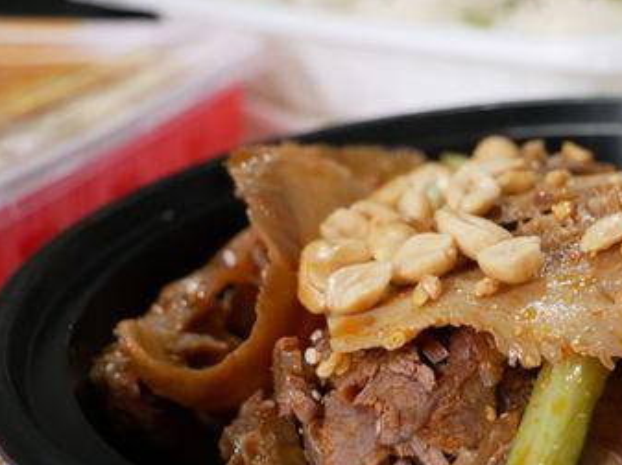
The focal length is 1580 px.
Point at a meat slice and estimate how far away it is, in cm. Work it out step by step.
Position in the image: (307, 187)
Edges: (246, 203), (421, 154)
Size in the image = √((421 − 246)² + (203 − 154)²) = 182 px
Actual size ≈ 3.6 cm
Depth = focal length × actual size ÷ size in the image = 1580 × 3.6 ÷ 182 = 31.3 cm
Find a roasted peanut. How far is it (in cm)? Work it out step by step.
Position in the image: (469, 231)
Edges: (436, 220), (506, 238)
Size in the image = √((506 − 436)² + (238 − 220)²) = 72 px
Actual size ≈ 1.3 cm
Depth = focal length × actual size ÷ size in the image = 1580 × 1.3 ÷ 72 = 28.5 cm
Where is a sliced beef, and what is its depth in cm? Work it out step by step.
Position in the image: (408, 405)
Edges: (312, 458), (502, 358)
Size in the image = √((502 − 312)² + (458 − 358)²) = 215 px
Actual size ≈ 3.6 cm
Depth = focal length × actual size ÷ size in the image = 1580 × 3.6 ÷ 215 = 26.5 cm
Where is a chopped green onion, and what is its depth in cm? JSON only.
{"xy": [545, 453], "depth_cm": 24.9}
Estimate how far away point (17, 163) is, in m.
0.421
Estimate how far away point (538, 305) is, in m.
0.263
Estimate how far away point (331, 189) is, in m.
0.321
